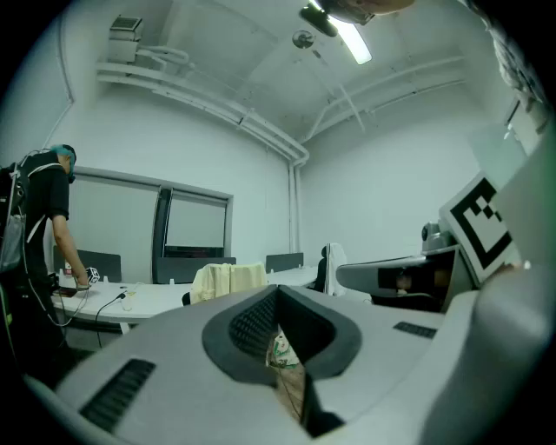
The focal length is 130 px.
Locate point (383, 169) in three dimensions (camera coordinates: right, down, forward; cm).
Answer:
(153.1, -75.1, 153.9)

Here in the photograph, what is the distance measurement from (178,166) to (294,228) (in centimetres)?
189.7

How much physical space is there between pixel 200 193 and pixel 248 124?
1.15 metres

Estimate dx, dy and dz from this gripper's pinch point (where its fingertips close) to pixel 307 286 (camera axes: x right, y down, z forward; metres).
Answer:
(0.307, 0.662, 1.227)

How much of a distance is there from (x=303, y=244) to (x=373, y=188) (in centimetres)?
145.7

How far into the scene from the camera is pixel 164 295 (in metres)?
0.71

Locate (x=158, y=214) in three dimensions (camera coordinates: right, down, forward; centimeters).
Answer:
(-130.4, -7.8, 113.6)

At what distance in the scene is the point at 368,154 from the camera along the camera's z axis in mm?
1694

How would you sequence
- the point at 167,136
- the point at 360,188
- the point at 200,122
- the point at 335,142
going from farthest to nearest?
the point at 335,142
the point at 360,188
the point at 200,122
the point at 167,136

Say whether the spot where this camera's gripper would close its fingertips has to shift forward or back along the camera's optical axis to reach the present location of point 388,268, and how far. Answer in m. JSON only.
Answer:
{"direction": "back", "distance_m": 0.018}

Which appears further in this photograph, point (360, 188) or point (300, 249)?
point (300, 249)

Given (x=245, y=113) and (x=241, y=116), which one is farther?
(x=241, y=116)

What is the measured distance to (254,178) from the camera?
1.87 meters

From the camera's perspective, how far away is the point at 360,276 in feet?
0.38

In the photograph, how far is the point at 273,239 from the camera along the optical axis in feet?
6.42

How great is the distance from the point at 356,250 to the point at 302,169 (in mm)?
1836

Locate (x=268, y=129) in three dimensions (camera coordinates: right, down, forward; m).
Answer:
(-0.175, -1.562, 1.946)

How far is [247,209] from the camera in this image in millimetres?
1713

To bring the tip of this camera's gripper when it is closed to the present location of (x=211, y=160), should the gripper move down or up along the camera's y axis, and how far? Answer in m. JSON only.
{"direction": "up", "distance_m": 0.811}

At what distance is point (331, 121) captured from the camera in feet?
6.42

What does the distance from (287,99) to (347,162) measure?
4.892ft

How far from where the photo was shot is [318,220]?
2.20 metres

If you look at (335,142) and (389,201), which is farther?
(335,142)

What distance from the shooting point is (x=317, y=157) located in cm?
234.4

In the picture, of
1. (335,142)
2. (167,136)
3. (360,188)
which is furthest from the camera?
(335,142)

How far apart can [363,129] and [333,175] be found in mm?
935

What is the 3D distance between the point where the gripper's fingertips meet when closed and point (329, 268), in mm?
1389
